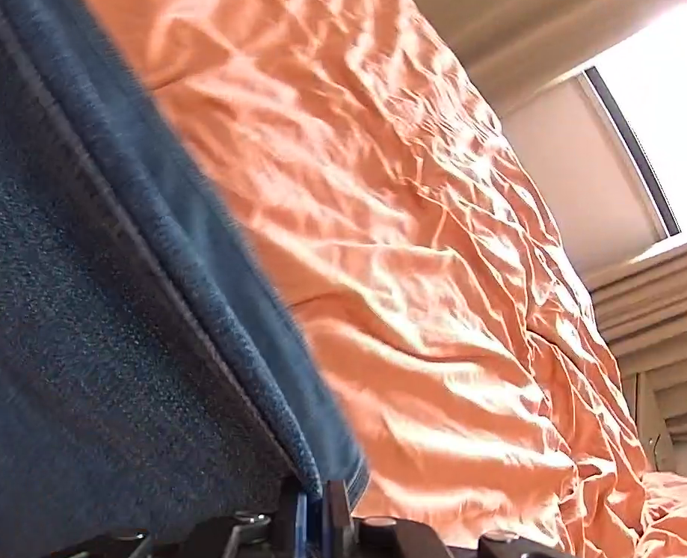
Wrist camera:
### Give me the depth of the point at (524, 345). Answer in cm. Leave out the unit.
65.4

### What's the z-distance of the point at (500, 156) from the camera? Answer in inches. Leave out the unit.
34.6

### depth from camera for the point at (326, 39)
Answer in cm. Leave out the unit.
60.5

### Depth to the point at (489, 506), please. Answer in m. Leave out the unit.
0.475

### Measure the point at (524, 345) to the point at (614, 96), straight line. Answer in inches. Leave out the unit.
46.7

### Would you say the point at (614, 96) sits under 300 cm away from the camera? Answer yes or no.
Yes

